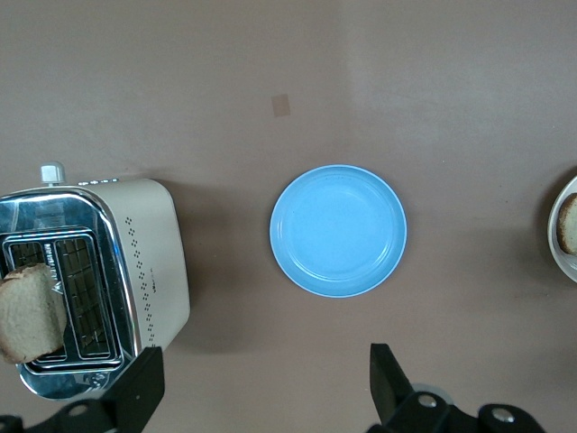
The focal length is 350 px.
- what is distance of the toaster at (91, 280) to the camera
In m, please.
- approx. 0.39 m
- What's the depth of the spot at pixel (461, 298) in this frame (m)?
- approx. 0.54 m
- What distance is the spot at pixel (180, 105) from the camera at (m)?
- approx. 0.52 m
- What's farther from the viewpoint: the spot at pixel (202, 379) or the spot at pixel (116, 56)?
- the spot at pixel (202, 379)
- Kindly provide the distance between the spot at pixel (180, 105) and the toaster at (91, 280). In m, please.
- approx. 0.27 m
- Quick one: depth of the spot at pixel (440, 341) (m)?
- approx. 0.55 m
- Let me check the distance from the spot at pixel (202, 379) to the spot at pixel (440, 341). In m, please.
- approx. 0.40 m
